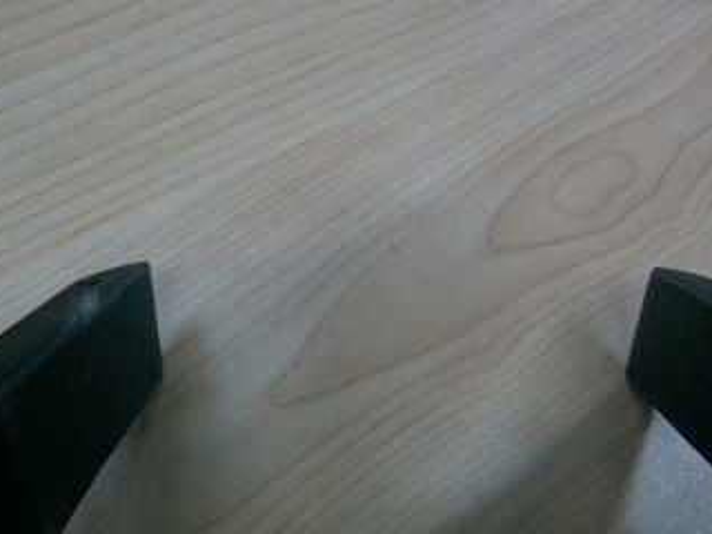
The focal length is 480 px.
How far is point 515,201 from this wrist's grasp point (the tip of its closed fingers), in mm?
38

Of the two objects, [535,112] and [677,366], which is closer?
[677,366]

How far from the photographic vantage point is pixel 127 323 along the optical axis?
0.252ft

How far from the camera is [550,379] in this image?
0.318ft

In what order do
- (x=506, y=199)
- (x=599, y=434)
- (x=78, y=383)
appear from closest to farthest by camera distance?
1. (x=78, y=383)
2. (x=599, y=434)
3. (x=506, y=199)

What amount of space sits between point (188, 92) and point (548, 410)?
117 mm

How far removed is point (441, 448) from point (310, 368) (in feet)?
0.097

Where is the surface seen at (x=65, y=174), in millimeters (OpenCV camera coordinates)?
(-71, -23, 117)

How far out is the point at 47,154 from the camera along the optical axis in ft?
0.392

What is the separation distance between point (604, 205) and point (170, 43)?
12.4cm

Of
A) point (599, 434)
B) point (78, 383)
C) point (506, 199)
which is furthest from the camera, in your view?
point (506, 199)

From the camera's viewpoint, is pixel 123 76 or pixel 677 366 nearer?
pixel 677 366

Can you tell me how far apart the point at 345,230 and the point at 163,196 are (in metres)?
0.045

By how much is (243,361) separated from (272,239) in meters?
0.029

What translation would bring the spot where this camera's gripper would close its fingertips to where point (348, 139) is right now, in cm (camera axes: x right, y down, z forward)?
(-1.0, -4.0, 0.9)

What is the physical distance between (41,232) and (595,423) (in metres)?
0.126

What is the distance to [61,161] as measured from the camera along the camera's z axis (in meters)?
0.119

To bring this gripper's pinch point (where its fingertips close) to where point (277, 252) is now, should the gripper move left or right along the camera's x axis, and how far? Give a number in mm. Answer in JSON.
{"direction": "left", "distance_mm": 26}

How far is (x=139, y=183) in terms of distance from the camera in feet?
0.381

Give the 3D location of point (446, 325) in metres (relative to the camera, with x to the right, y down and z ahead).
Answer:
(0.019, 0.012, 0.102)

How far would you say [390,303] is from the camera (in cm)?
10.4

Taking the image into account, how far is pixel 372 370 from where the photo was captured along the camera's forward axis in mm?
98

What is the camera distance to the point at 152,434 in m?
0.092

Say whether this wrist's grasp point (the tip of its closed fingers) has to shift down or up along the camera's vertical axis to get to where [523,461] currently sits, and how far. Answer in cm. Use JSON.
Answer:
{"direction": "down", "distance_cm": 2.9}

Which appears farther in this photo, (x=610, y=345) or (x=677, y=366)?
(x=610, y=345)

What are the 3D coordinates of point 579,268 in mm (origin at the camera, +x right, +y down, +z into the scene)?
(50, 0, 107)

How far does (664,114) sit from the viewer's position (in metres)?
0.127
